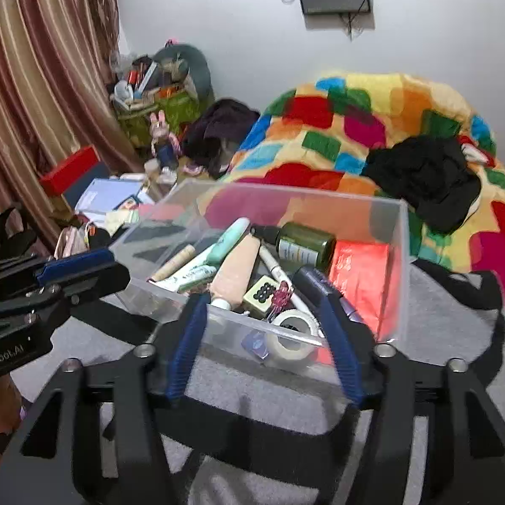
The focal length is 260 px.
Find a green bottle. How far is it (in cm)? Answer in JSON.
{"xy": [300, 244], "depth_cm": 25.1}
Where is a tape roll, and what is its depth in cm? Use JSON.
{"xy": [286, 349], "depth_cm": 15.9}
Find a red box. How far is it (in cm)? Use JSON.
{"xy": [56, 181], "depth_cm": 82.1}
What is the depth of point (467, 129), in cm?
59.2
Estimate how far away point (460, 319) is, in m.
0.183
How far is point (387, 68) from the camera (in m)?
1.197
